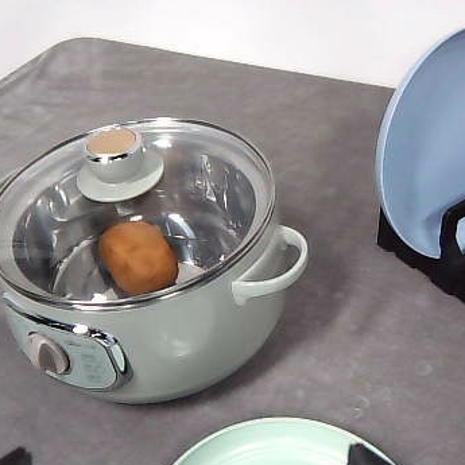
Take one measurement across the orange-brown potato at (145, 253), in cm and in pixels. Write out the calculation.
Physical size ≈ 5.6 cm
Endpoints: (110, 271), (166, 243)
Apparent size = √((166 - 110)² + (271 - 243)²) = 63 px
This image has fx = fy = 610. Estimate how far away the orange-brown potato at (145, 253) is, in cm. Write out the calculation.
Depth = focal length · physical size / apparent size = 610 · 5.6 / 63 = 54.2 cm
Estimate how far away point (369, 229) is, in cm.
63.6
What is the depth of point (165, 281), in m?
0.522
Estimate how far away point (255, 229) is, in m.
0.464
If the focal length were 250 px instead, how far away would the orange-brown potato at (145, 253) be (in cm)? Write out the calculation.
Depth = focal length · physical size / apparent size = 250 · 5.6 / 63 = 22.2 cm
